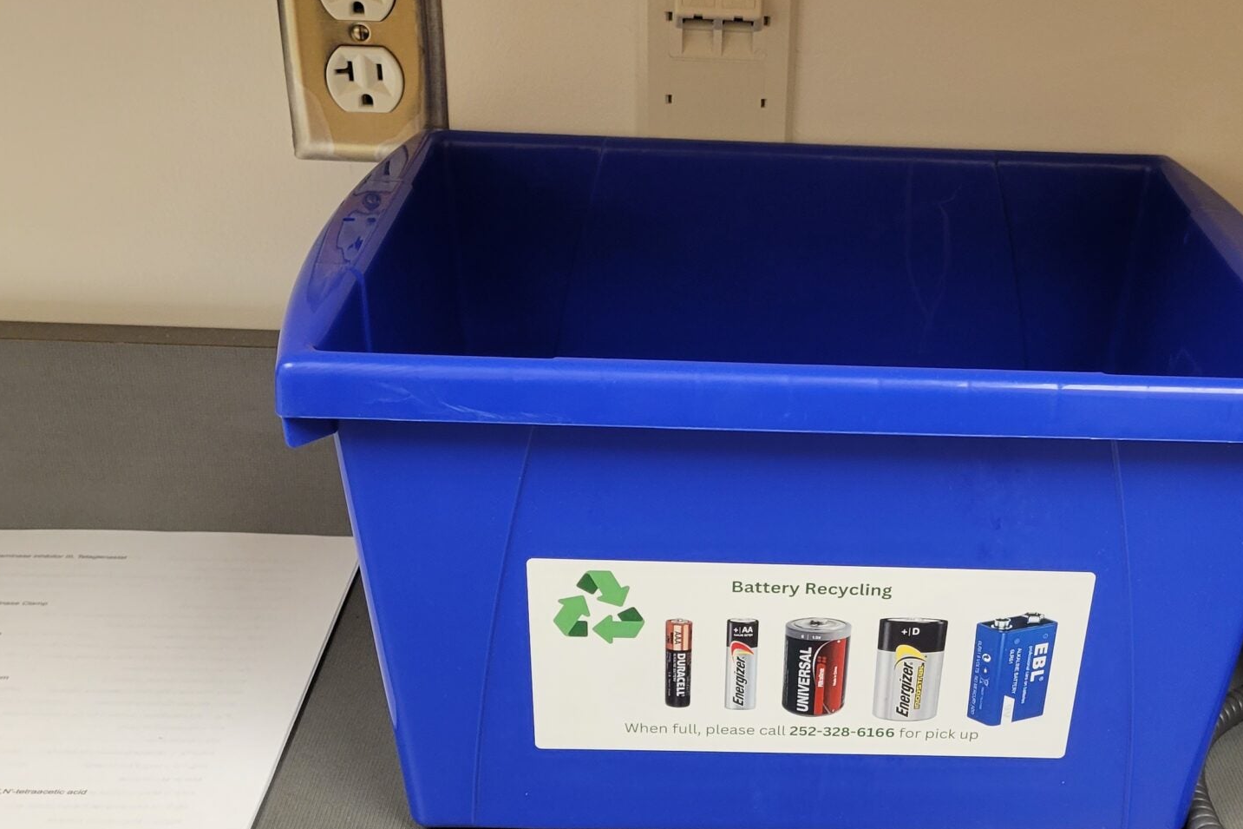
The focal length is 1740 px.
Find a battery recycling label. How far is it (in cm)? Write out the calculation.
Location: (806, 660)
Edges: (534, 650), (1076, 664)
Span in the image = √((1076 − 534)² + (664 − 650)²) = 542 px
Real span ≈ 18.5 cm
Depth = focal length × real span / span in the image = 1740 × 18.5 / 542 = 59.4 cm
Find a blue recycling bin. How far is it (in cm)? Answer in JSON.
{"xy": [801, 479], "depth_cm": 55.8}
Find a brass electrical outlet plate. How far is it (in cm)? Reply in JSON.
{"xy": [352, 23], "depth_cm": 73.7}
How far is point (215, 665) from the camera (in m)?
0.711
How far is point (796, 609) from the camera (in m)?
0.582
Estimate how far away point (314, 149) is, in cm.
76.0
